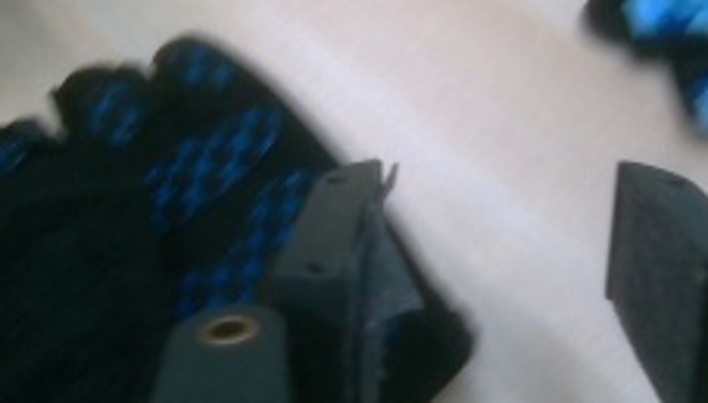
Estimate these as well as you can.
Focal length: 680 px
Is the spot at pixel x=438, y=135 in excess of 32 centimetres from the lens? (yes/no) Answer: No
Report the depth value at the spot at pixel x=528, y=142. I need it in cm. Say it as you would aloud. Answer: Fifteen centimetres
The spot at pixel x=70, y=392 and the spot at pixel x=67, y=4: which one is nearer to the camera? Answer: The spot at pixel x=70, y=392
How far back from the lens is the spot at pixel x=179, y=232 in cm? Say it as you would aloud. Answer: Fourteen centimetres
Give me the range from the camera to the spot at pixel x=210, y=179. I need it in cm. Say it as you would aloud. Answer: Fifteen centimetres
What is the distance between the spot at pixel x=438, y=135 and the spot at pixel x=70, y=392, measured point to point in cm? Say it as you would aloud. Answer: Nine centimetres
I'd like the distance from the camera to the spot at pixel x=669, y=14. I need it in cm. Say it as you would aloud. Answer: Sixteen centimetres
